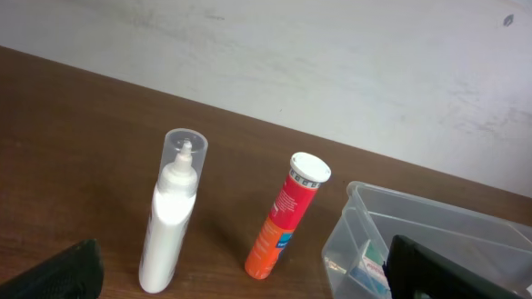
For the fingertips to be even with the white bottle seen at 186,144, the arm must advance 110 millimeters.
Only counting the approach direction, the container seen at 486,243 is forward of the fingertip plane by 202 millimeters.
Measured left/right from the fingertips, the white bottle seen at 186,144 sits 40 millimeters left.
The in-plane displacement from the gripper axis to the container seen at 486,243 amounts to 294 millimeters right and 190 millimeters down.
